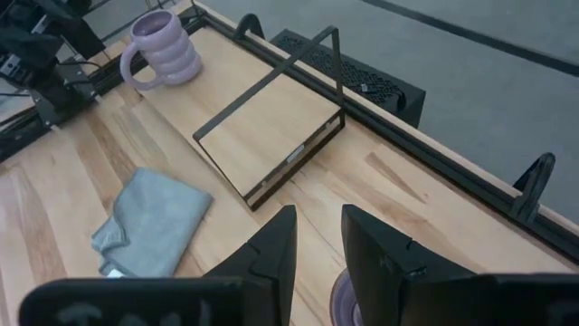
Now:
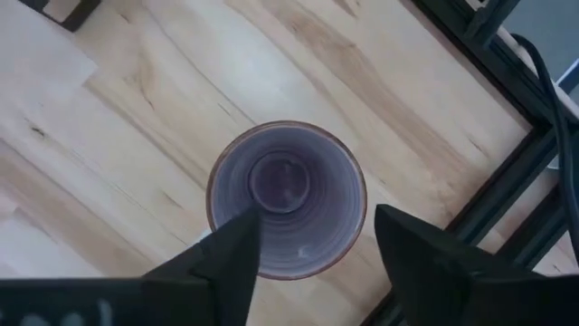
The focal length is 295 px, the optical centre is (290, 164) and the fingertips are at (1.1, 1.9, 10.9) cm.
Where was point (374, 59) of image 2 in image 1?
[443, 229]
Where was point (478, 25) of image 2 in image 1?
[518, 207]
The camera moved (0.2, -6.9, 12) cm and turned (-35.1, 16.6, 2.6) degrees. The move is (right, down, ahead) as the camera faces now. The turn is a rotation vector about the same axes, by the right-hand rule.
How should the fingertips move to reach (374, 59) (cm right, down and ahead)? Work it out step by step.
In image 1: (443, 229)
Lens distortion: small
Corrected for the turn = (443, 229) rotated by (35.1, -16.6, -2.6) degrees = (349, 37)
Shift in x = 349 - 374 = -25 px
Pixels from centre = 349 - 290 = 59 px
Depth = (focal length * move right - pixels from centre * move ahead) / shift = (295 * 0.2 - 59 * 12) / (-25) = (59 - 708) / (-25) = -649 / (-25) = 26.0 cm
Right of the camera = (x - centre x) * depth / focal length = (374 - 290) * 26.0 / 295 = 7.4 cm
Down from the camera = (y - centre y) * depth / focal length = (59 - 164) * 26.0 / 295 = -9.3 cm
Offset = (right, down, depth) - fingertips = (7.4, -9.3, 26.0) - (1.1, 1.9, 10.9) = (6.3, -11.2, 15.1) cm
Between the fingers? no
